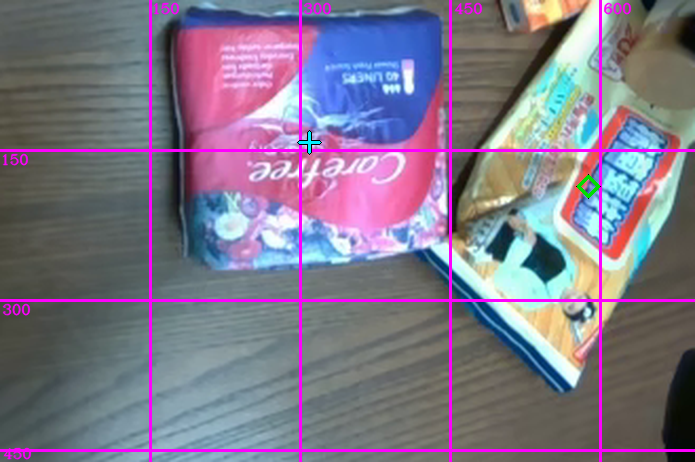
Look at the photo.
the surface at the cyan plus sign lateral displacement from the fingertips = 0.8 cm right
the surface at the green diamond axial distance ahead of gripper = 27.0 cm
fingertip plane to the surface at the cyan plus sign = 21.6 cm
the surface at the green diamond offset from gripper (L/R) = 16.8 cm right
